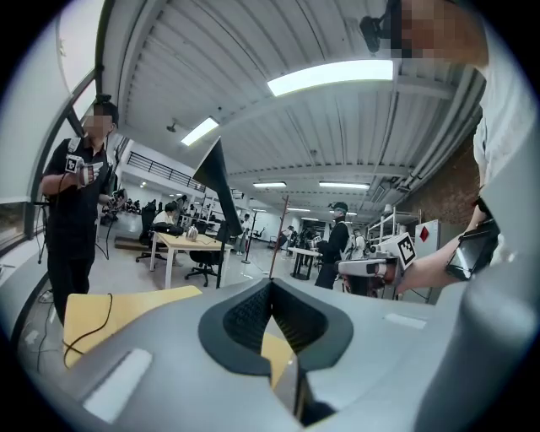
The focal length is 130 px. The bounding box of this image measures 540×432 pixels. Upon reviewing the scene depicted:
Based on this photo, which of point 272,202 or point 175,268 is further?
point 272,202

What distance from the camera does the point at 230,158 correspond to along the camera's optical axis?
333.5cm

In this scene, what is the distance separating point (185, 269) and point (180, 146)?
10.378 ft

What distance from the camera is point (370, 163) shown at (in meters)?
2.205

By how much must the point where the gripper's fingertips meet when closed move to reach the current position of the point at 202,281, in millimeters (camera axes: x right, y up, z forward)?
(-1181, -1109, 1834)

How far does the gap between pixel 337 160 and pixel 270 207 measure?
10.332ft

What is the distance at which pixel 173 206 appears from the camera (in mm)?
2062

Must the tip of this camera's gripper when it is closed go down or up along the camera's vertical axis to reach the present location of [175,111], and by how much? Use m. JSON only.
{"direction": "up", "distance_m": 1.999}

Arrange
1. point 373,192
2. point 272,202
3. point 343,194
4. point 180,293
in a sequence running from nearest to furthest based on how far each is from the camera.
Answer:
point 180,293, point 373,192, point 343,194, point 272,202

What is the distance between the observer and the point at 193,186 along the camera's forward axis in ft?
19.840

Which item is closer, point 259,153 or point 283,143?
point 283,143

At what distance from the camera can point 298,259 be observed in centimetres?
337.6

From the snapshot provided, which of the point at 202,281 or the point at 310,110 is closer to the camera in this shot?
the point at 310,110

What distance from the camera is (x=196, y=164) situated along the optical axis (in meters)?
3.691

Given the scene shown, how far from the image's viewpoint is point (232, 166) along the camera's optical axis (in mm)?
3850

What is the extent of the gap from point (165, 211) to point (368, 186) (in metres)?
4.274

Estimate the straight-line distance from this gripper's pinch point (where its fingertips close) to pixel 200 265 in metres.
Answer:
2.419

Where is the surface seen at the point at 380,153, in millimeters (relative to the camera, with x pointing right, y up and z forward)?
(2107, 1183, 1813)

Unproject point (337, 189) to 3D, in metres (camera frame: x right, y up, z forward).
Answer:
(2.262, 0.865, 3.887)

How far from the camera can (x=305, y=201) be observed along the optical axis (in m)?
5.010

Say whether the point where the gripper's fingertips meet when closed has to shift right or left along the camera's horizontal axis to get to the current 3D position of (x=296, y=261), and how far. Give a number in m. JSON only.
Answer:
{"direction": "right", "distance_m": 0.763}

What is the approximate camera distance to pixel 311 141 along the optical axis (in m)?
2.143

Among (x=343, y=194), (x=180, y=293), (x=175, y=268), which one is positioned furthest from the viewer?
(x=343, y=194)

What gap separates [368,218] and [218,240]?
559.9 cm

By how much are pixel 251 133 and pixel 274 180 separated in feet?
6.854

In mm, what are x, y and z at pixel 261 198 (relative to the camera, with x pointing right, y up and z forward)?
(-266, 649, 4878)

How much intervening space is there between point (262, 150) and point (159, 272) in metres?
3.230
